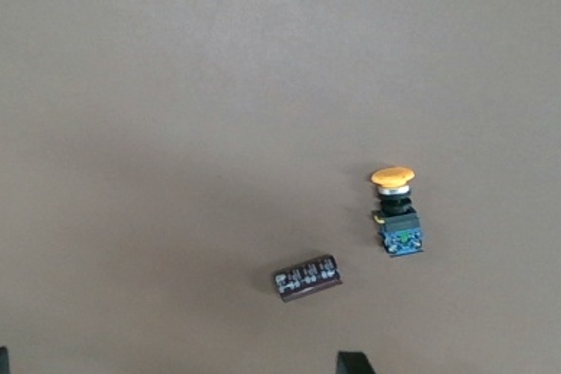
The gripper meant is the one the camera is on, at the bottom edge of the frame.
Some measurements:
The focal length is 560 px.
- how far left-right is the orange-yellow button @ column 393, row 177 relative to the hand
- Approximately 180 mm to the right.
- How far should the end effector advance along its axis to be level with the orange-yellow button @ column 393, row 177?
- Approximately 357 mm.
